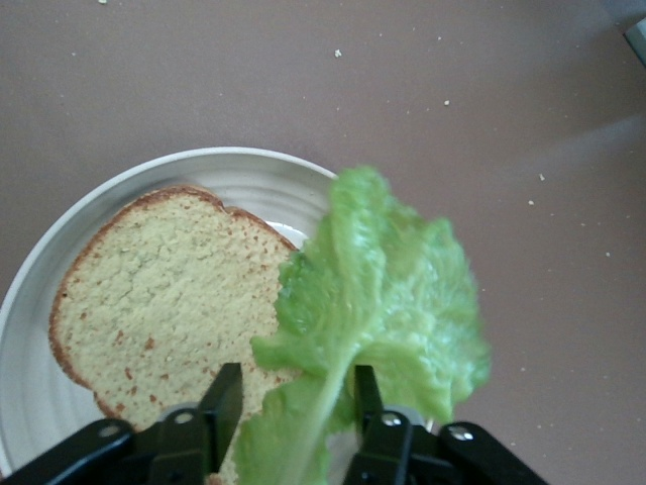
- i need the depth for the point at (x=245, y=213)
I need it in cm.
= 18.8
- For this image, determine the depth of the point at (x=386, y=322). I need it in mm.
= 144
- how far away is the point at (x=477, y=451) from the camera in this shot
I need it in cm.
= 9.9
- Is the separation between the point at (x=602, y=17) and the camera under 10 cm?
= No
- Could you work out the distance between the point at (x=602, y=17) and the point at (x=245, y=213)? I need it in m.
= 0.288
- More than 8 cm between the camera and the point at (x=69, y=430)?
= Yes
